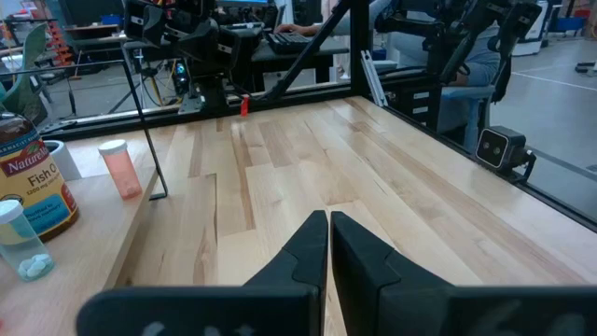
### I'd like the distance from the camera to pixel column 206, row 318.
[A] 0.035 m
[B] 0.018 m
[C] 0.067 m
A

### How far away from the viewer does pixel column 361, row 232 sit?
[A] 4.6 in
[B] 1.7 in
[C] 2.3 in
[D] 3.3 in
D

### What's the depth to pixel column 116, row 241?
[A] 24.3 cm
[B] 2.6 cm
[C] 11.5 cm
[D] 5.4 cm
A

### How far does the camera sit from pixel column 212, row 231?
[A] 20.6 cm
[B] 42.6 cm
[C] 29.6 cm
C

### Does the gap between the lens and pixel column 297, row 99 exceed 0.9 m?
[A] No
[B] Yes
A

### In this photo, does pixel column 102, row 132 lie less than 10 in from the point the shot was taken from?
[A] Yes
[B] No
B

